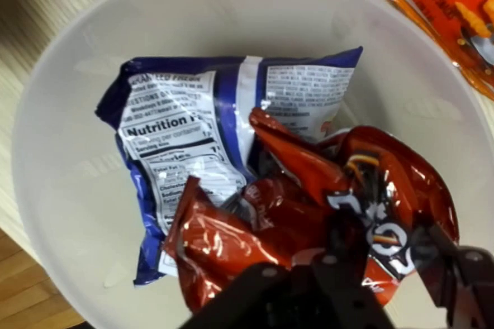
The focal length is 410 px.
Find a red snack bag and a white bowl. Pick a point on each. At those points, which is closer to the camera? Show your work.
Red snack bag: pixel (358, 173), depth ≈ 15.5 cm
White bowl: pixel (410, 96), depth ≈ 22.5 cm
Depths: 15.5 < 22.5
Closer to the camera: red snack bag
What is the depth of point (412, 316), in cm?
27.6
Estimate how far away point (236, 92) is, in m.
0.172
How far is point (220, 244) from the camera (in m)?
0.158
